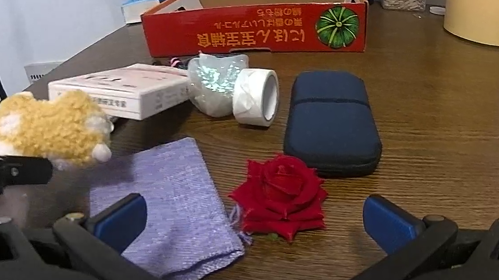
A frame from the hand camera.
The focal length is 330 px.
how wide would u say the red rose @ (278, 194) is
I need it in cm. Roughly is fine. 5cm
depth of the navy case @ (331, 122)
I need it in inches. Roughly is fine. 10in
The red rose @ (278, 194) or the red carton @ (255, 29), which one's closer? The red rose
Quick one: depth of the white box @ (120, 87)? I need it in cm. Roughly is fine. 24cm
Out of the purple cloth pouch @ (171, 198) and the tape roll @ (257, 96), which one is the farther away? The tape roll
